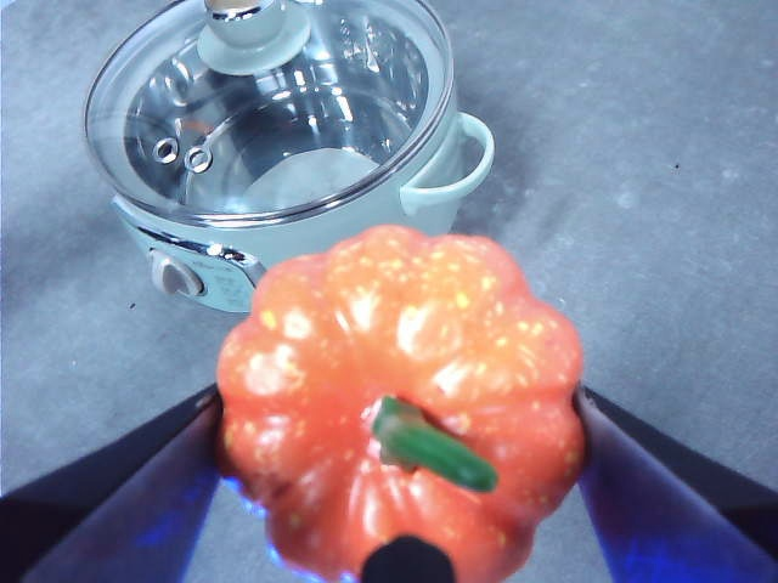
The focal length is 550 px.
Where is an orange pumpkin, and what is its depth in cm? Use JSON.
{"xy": [401, 402], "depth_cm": 9.8}
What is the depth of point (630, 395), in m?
0.371
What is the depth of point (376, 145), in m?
0.472
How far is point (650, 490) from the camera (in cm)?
8.2
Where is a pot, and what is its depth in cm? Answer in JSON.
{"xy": [305, 207], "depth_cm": 30.1}
